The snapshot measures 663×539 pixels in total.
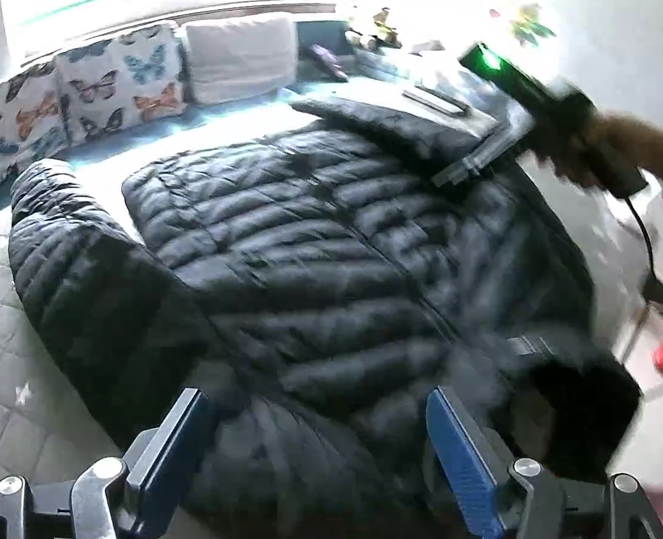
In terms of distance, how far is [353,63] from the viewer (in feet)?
7.26

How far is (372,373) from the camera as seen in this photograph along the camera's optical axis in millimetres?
279

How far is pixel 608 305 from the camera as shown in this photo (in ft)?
1.30

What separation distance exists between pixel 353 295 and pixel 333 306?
2.4cm

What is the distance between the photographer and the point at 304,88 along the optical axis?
189.4cm

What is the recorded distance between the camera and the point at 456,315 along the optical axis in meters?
0.34

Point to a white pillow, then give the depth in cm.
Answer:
(237, 59), 174.4 cm

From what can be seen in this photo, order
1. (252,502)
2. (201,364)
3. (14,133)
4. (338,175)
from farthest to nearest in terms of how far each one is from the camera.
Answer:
1. (14,133)
2. (338,175)
3. (201,364)
4. (252,502)

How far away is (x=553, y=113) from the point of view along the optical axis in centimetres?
26.6

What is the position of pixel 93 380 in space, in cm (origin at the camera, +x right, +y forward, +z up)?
(-18.3, 23.4, -8.4)

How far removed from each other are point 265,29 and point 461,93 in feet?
3.70

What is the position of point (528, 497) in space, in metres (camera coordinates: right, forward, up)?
(0.045, 0.063, -0.050)

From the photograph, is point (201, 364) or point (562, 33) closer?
point (201, 364)

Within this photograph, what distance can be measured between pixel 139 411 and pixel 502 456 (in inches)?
9.37

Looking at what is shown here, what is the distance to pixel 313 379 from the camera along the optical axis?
0.27m

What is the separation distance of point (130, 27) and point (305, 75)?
3.915ft

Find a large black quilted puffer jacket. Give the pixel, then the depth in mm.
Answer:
(316, 259), 359 mm

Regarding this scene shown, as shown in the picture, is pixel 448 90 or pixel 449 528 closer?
pixel 449 528

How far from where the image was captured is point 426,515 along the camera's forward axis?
208 mm
